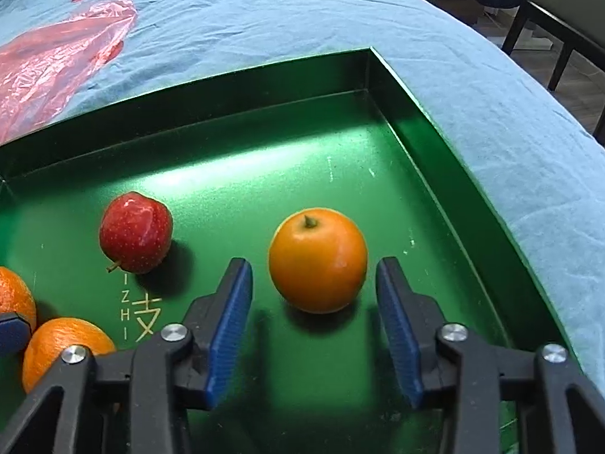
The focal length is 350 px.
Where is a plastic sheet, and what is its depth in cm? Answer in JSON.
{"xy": [19, 85], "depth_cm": 27.8}
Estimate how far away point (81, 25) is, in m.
0.38
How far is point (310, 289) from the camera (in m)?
0.11
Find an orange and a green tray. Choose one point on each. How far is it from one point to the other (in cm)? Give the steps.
Orange: at (318, 251), depth: about 11.3 cm
Green tray: at (315, 436), depth: about 10.0 cm
Gap in the image plane: about 6.8 cm
Depth gap = 11.3 - 10.0 = 1.3 cm
Distance = sqrt(gap in the image plane^2 + depth gap^2) = sqrt(6.8^2 + 1.3^2) = 6.9 cm
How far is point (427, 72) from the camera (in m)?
0.24
